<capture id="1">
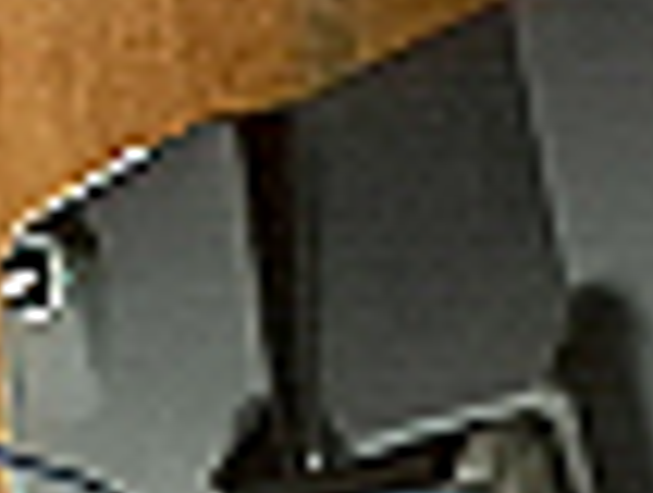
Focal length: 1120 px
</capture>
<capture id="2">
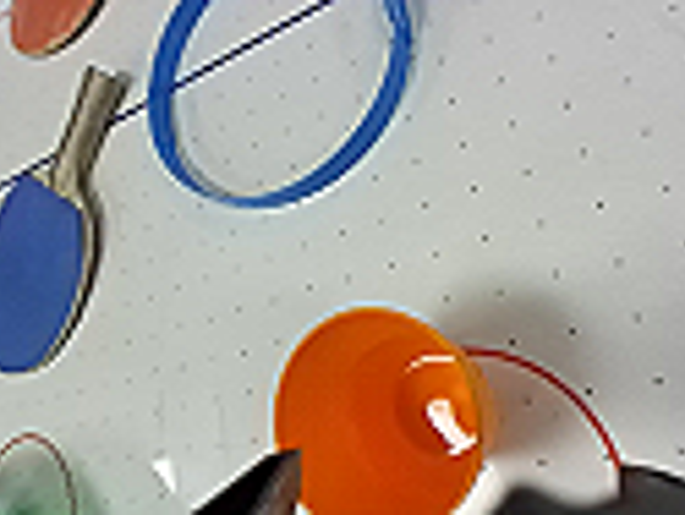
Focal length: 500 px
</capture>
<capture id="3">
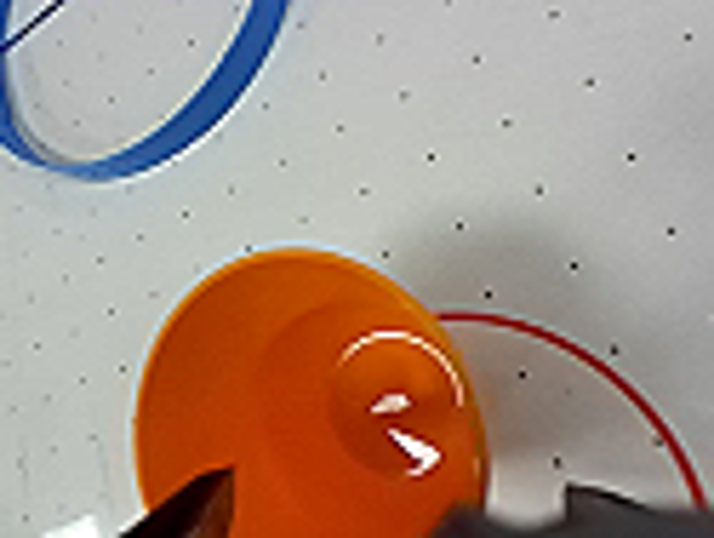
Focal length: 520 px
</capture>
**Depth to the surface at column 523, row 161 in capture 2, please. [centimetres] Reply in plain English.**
It's about 23.0 centimetres away.

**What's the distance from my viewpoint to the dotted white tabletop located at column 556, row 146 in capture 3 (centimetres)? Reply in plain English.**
About 16.3 centimetres from the camera.

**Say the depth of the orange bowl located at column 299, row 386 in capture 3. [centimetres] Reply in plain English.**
The orange bowl located at column 299, row 386 in capture 3 sits about 16.6 centimetres away.

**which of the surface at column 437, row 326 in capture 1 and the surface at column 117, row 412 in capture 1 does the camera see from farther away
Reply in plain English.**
The surface at column 117, row 412 in capture 1.

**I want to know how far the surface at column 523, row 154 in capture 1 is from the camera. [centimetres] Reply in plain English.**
Roughly 58.3 centimetres from the viewpoint.

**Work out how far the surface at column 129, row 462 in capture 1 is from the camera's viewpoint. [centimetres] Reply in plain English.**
The surface at column 129, row 462 in capture 1 sits about 68.0 centimetres away.

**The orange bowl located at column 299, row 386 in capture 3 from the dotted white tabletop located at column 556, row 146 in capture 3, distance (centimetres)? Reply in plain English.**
Around 11.0 centimetres.

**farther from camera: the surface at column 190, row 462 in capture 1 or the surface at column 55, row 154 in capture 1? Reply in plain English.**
Probably the surface at column 55, row 154 in capture 1.

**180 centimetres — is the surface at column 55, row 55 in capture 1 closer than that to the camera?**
Yes.

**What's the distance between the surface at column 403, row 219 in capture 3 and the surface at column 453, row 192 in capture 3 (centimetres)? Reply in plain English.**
Best guess: 1.9 centimetres.

